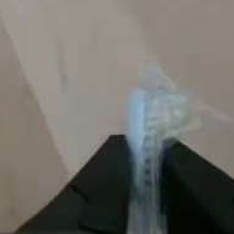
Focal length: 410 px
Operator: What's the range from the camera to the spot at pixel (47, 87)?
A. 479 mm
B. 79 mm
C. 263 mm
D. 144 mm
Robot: D.
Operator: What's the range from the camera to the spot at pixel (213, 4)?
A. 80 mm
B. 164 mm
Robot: B.
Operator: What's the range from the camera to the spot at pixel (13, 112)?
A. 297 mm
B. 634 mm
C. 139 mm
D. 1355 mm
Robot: C.
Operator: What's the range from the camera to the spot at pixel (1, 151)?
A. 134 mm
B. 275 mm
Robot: A.
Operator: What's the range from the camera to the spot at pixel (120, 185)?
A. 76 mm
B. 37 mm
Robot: A.
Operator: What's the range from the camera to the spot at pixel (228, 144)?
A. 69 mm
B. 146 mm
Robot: B.
